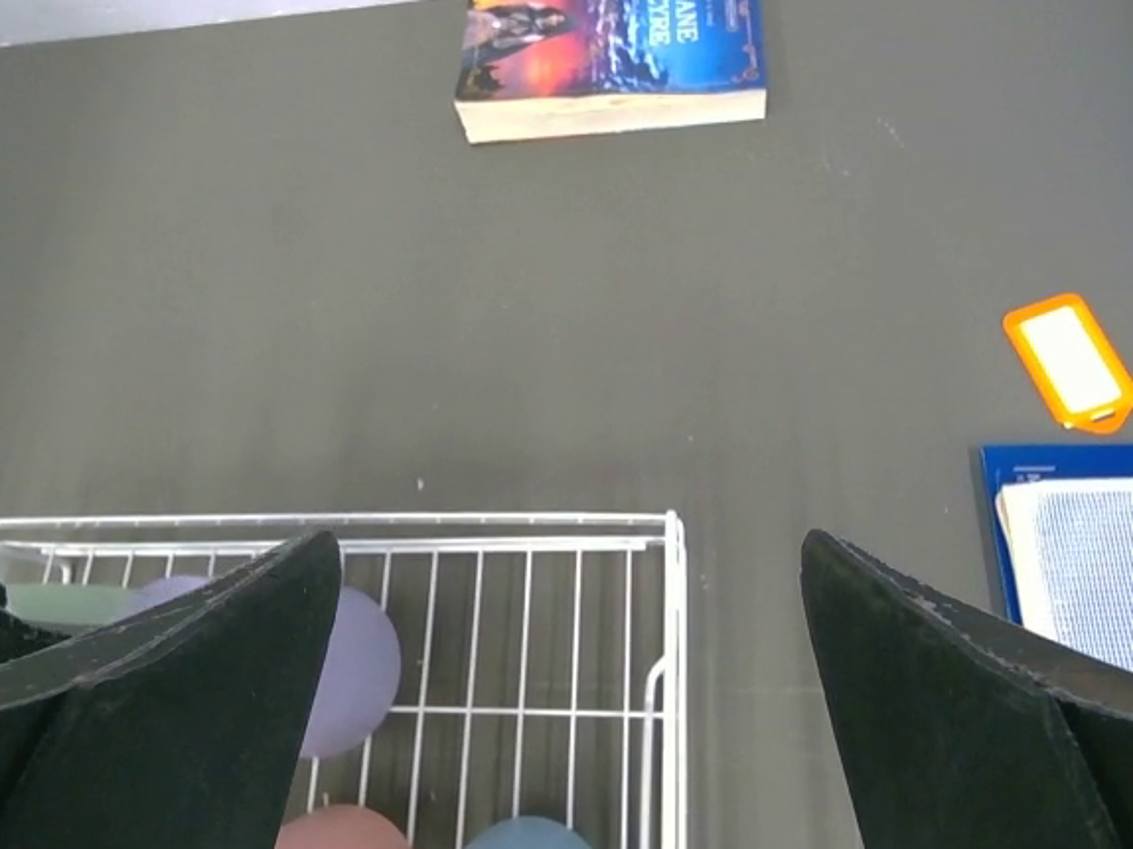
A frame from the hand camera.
Q1. From the camera's view, which of right or left makes the statement 'the orange tag located at x=1086, y=385 lies to the ___ of the book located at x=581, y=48' untrue?
A1. Left.

Q2. In image coordinates where y increases downward, which object has the bigger y value: the book or the orange tag located at x=1086, y=385?
A2. The orange tag.

Q3. Which way, rightward or leftward in the camera's view, must the orange tag located at x=1086, y=385 be slid to knock into the book?
A3. Leftward.

